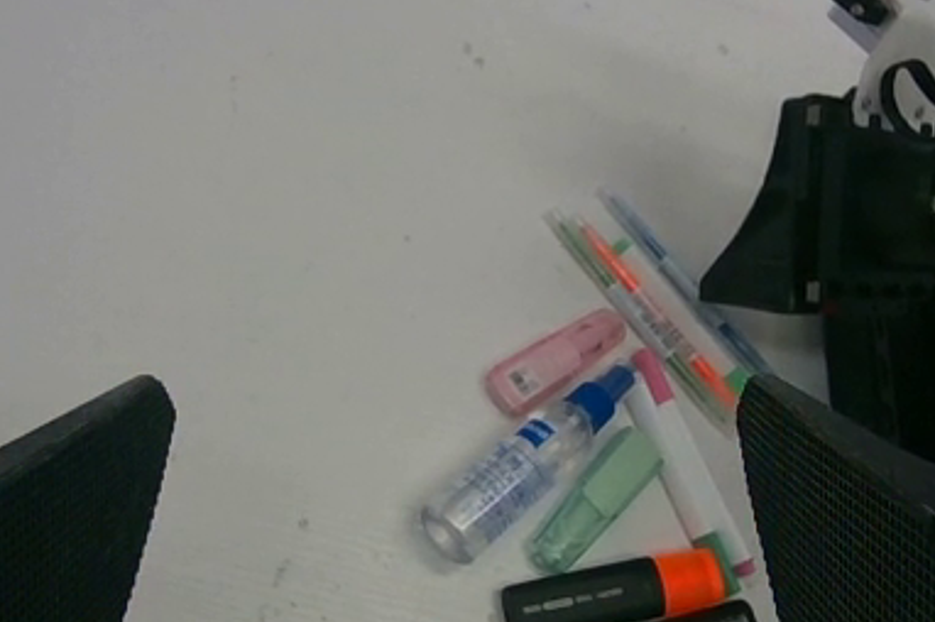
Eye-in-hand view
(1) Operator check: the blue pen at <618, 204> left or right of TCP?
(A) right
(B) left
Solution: A
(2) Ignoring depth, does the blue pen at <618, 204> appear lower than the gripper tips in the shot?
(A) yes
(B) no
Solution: B
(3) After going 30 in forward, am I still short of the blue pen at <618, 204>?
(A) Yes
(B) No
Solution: B
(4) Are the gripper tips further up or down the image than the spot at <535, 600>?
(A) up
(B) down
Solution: A
